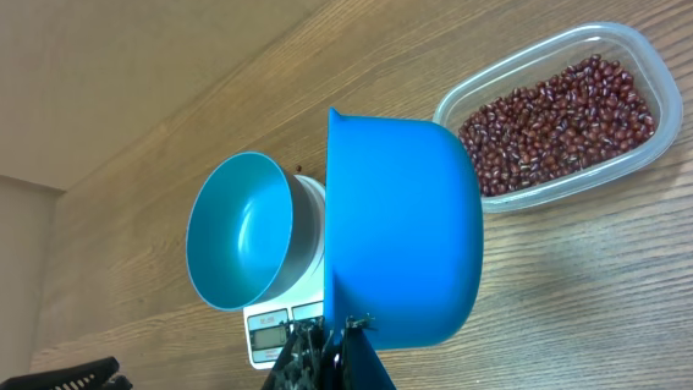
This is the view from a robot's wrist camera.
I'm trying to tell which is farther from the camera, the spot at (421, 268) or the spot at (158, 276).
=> the spot at (158, 276)
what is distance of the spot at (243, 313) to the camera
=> 51.7 cm
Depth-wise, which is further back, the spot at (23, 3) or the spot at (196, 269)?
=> the spot at (23, 3)
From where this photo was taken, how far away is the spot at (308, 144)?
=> 52.3 cm
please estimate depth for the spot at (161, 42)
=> 59.6 cm
